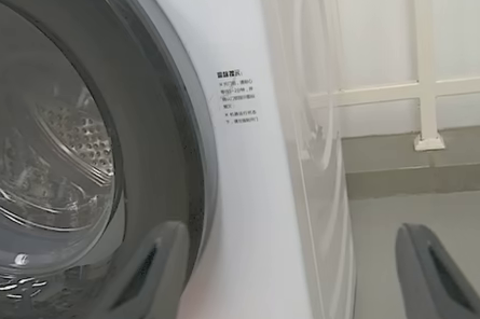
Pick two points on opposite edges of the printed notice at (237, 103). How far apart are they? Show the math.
Real span ≈ 4.7 cm
Edge pixels: (234, 70), (240, 123)
Span in pixels = √((240 - 234)² + (123 - 70)²) = 53 px
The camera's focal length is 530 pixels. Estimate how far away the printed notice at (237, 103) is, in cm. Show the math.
Depth = focal length · real span / span in pixels = 530 · 4.7 / 53 = 47.0 cm
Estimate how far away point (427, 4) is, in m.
1.30
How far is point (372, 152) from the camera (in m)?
1.46
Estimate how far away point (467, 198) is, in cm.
131.4
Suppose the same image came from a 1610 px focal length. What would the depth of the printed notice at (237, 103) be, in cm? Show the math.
Depth = focal length · real span / span in pixels = 1610 · 4.7 / 53 = 142.8 cm
